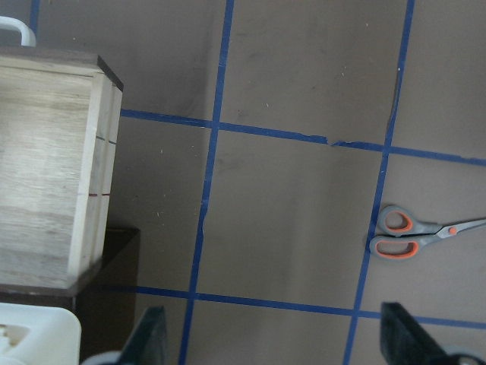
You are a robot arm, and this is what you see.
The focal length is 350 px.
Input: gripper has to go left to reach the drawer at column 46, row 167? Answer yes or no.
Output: Yes
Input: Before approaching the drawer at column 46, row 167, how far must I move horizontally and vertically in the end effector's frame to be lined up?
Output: Shift 21.1 centimeters to the left and 5.4 centimeters up.
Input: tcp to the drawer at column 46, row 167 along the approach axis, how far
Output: The drawer at column 46, row 167: 19.5 centimeters.
